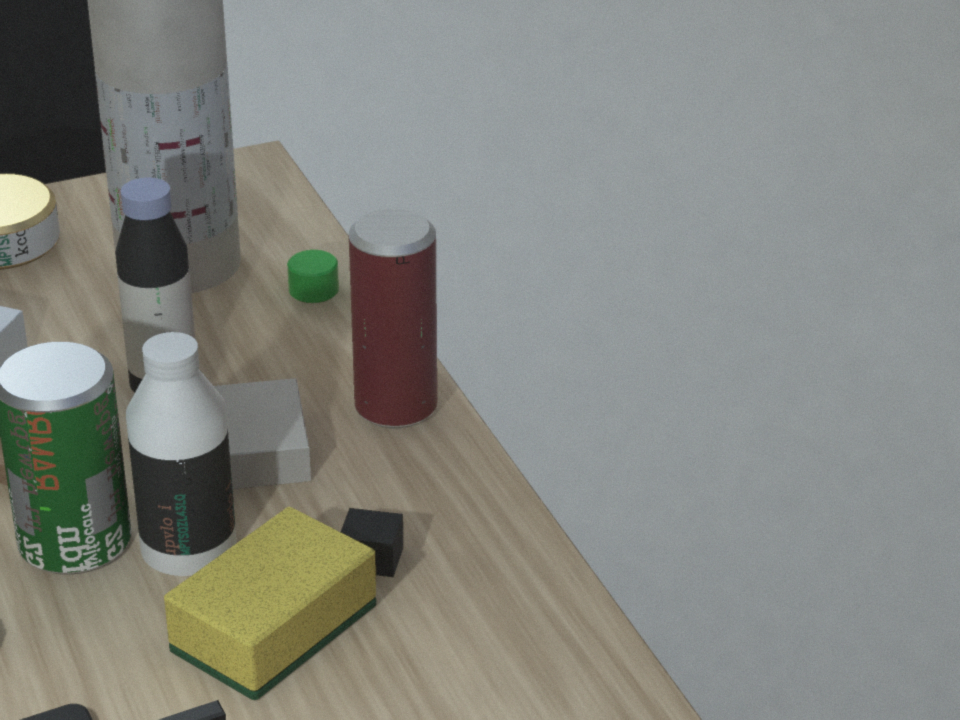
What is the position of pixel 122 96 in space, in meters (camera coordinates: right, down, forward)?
(-0.235, -0.173, 1.356)

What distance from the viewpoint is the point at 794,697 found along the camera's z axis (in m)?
2.026

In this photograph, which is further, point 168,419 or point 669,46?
point 669,46

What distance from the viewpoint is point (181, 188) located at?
1.390m

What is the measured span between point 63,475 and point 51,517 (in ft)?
0.101

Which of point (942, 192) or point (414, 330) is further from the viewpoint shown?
point (942, 192)

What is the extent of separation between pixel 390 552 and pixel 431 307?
0.171 metres

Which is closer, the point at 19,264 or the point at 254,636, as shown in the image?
the point at 254,636

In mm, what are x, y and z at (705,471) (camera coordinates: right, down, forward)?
(255, 126, 2330)

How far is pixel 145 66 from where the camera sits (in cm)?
133.8

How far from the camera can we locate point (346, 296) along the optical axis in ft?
4.707

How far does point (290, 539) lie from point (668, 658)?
0.990 m

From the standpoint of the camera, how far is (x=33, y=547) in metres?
1.175

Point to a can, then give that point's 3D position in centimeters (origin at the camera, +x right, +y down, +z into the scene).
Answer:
(64, 457), at (-22.8, 5.4, 113.4)

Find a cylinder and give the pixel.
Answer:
[313, 276]

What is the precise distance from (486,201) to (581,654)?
1.750 meters

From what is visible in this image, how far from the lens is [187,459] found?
1.139 m

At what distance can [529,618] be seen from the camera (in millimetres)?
1155

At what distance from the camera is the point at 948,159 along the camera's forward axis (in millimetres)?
2946
